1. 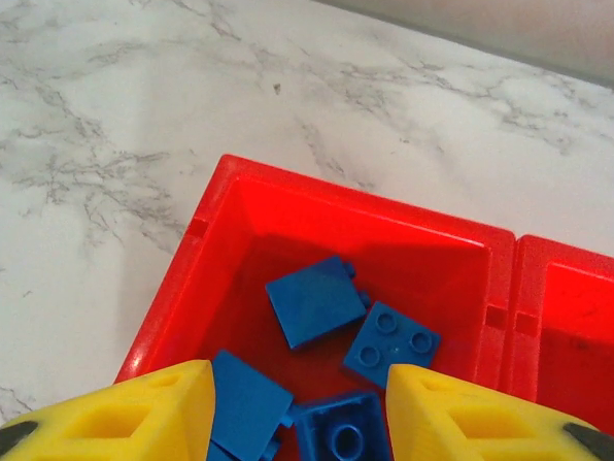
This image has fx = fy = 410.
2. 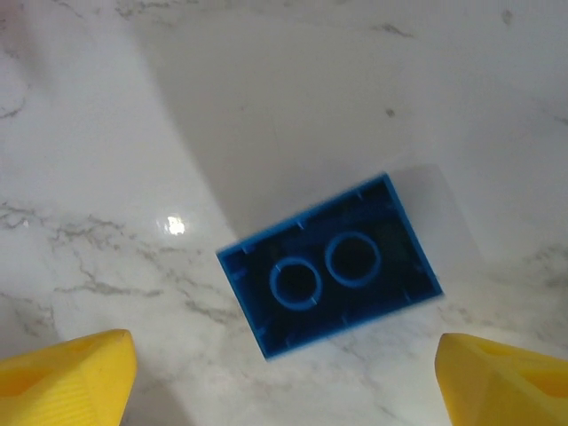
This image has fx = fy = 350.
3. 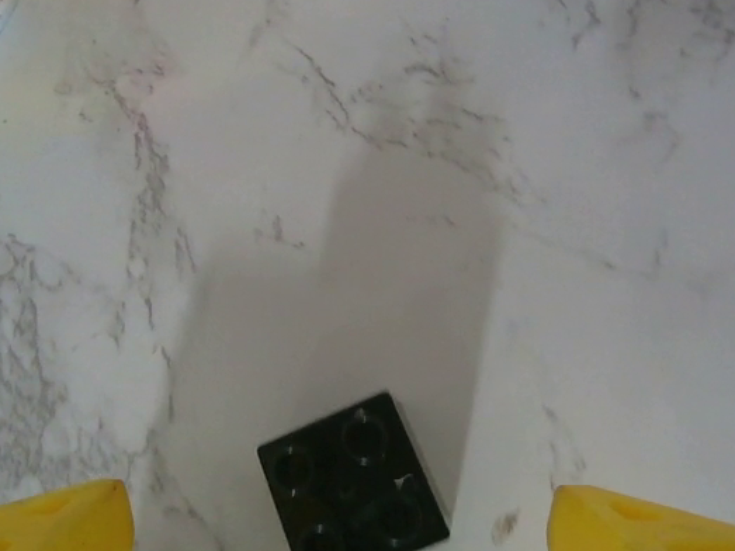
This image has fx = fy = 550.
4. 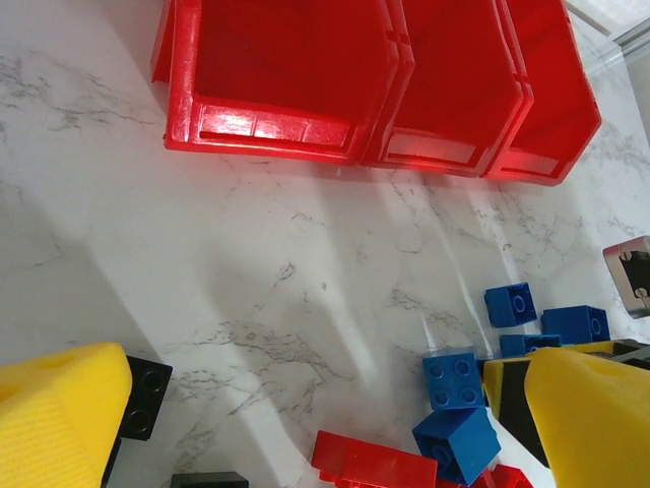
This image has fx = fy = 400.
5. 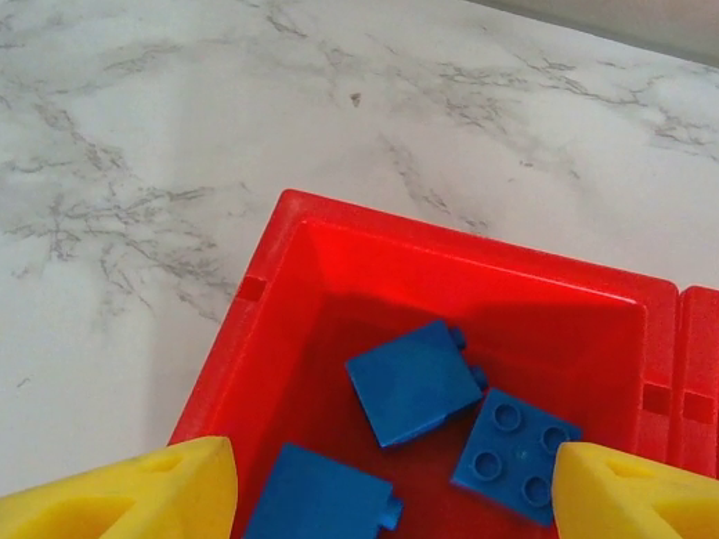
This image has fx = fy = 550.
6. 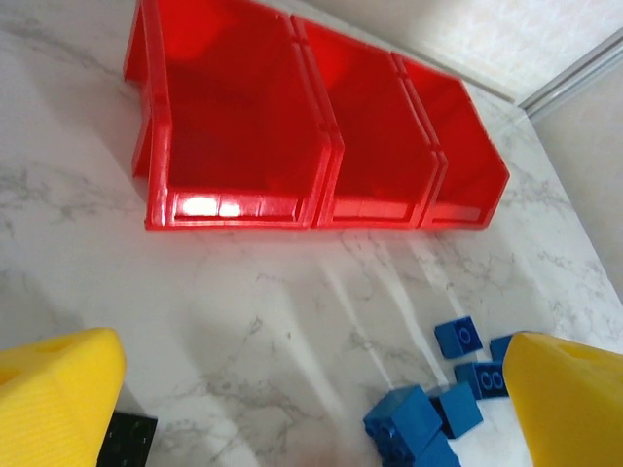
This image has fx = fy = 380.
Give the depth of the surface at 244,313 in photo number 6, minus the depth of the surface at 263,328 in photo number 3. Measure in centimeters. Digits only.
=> 12.2
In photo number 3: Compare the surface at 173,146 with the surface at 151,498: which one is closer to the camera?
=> surface at 151,498
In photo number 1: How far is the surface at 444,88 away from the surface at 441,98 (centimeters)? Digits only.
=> 1.0
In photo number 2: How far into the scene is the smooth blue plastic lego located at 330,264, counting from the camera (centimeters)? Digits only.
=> 8.6
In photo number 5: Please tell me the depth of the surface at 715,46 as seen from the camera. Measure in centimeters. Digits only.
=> 28.4
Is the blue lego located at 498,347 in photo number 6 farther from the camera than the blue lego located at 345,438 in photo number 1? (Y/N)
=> Y
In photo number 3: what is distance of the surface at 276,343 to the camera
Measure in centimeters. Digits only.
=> 14.3
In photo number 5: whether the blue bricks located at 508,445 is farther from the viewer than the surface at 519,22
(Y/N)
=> N
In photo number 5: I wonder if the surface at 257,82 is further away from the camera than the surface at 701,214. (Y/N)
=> Y
